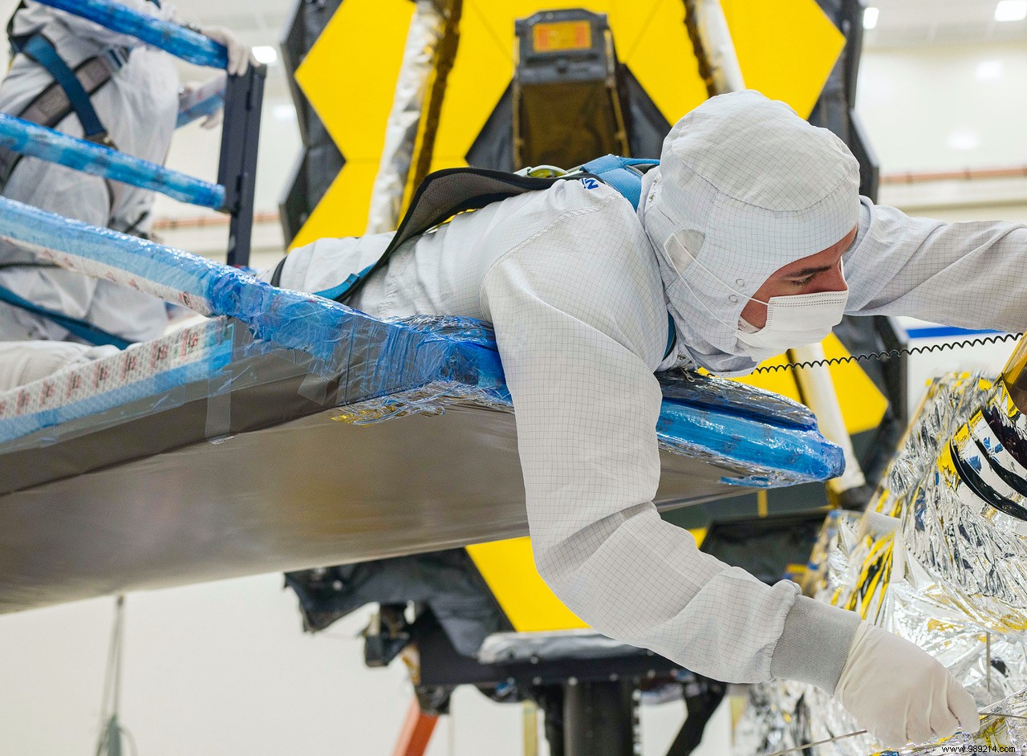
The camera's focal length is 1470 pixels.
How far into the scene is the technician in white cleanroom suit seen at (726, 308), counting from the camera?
1.54 m
